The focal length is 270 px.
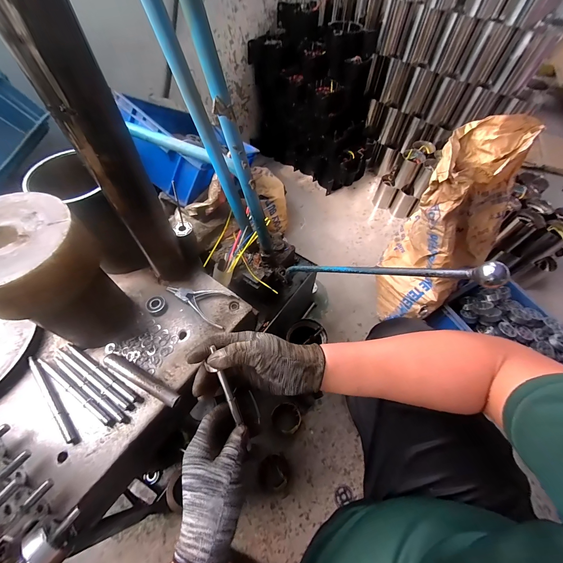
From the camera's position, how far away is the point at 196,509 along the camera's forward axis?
11.30 inches

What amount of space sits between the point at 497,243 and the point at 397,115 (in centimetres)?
69.6

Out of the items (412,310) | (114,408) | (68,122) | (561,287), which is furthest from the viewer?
(561,287)

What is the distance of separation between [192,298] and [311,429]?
55.8 centimetres

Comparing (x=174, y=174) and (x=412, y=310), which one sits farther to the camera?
(x=412, y=310)

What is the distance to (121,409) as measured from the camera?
405 mm

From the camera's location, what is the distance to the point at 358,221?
1.252m

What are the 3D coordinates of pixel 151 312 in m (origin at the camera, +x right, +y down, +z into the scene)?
(-0.242, 0.058, 0.501)

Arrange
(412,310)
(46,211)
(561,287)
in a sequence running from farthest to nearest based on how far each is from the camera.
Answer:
(561,287)
(412,310)
(46,211)

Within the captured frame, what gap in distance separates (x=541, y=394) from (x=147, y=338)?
0.532 metres

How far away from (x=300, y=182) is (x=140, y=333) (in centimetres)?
114.4

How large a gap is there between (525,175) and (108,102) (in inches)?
64.67

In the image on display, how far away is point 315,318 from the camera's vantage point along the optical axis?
3.233 feet

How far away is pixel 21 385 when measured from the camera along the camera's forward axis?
1.385 ft

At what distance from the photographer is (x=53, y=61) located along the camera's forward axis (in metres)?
0.241

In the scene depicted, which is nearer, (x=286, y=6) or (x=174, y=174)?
(x=174, y=174)

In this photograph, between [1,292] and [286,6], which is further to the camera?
[286,6]

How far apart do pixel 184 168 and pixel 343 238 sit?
29.04 inches

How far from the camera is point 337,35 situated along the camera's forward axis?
3.199 feet

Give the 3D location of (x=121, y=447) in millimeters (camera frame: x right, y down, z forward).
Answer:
(-231, 239, 389)

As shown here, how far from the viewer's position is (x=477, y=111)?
3.397 ft

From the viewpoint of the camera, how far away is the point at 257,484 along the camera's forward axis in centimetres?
71.3

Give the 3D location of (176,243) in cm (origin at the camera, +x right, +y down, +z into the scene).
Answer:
(-19.3, -6.9, 49.5)
